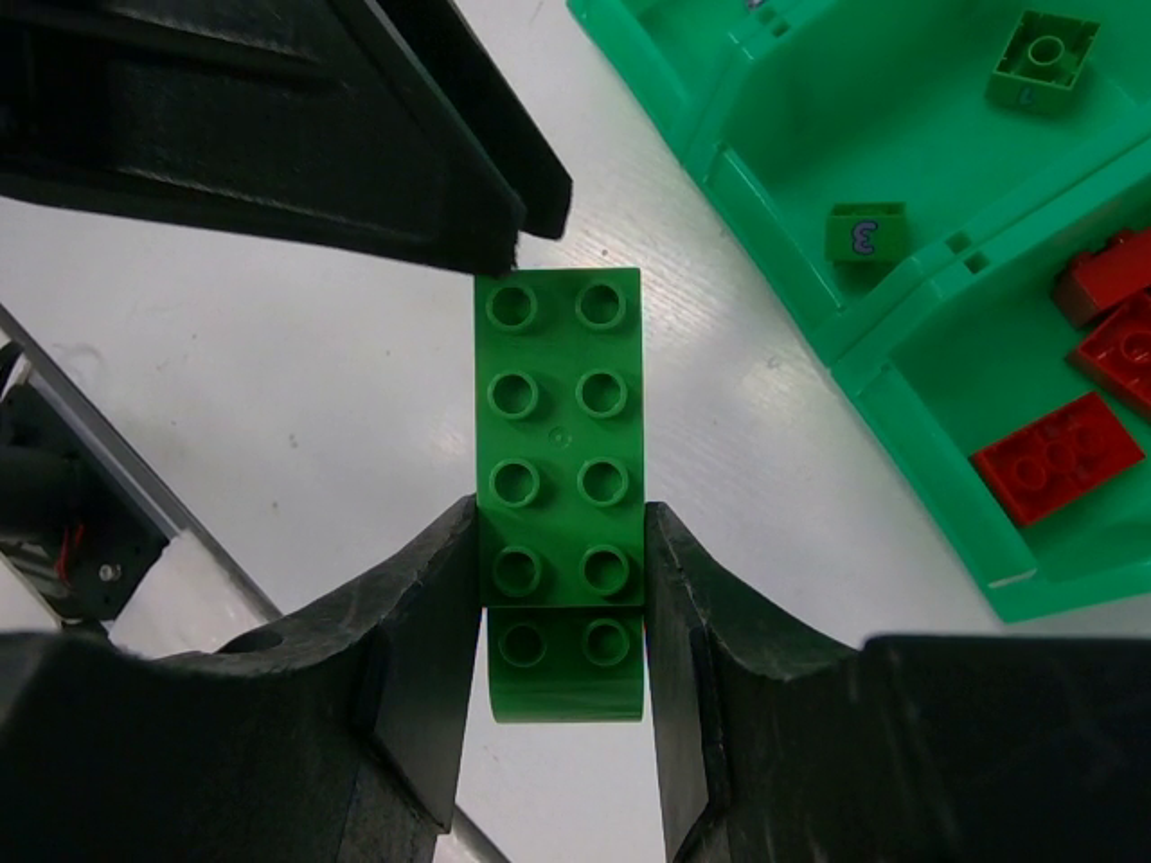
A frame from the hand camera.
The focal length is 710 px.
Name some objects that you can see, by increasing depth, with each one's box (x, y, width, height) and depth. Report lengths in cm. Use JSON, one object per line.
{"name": "red toy brick", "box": [1052, 228, 99, 99], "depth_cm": 26.3}
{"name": "red toy brick", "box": [971, 392, 173, 135], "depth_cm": 26.6}
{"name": "green plastic bin", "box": [572, 0, 579, 622], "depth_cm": 31.3}

